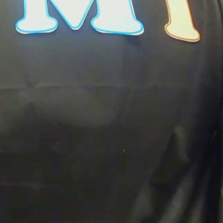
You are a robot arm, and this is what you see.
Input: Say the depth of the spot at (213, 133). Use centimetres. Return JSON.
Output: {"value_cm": 76.9}
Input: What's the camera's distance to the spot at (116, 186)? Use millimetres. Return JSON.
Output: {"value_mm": 835}
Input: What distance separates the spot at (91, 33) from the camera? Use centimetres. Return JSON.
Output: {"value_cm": 60.0}
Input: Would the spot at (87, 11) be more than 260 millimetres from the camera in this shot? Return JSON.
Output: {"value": true}
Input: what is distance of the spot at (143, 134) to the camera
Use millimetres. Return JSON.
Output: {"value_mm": 783}
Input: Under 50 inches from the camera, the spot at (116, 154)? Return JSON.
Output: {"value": true}
